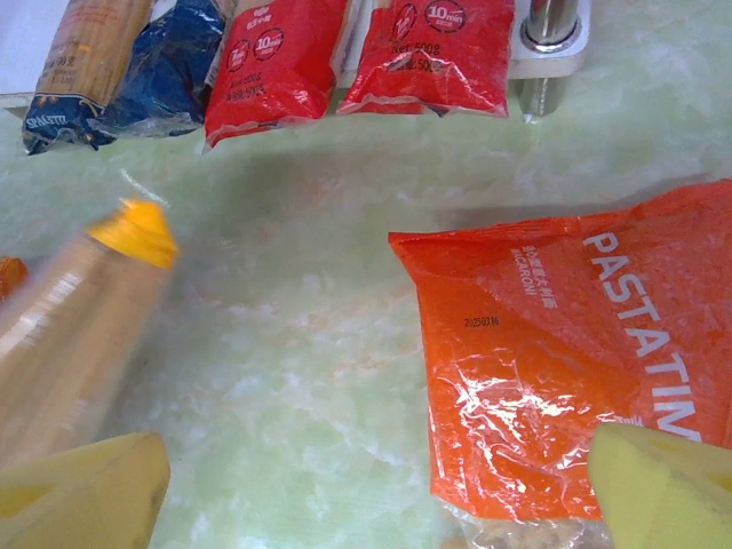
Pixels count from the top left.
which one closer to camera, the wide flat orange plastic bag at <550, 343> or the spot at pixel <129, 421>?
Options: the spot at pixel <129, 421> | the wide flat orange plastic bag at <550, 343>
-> the wide flat orange plastic bag at <550, 343>
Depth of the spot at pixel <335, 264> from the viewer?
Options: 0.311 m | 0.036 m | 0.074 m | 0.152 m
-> 0.311 m
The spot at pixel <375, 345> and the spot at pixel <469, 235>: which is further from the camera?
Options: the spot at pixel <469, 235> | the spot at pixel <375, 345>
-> the spot at pixel <375, 345>
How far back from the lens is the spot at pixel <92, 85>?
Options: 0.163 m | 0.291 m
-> 0.291 m
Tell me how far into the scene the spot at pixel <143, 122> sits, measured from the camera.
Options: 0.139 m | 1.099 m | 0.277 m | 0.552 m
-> 0.277 m
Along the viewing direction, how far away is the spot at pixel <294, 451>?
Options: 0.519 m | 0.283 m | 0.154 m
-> 0.283 m
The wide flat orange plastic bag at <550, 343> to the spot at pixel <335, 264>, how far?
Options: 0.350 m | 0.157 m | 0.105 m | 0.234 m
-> 0.157 m
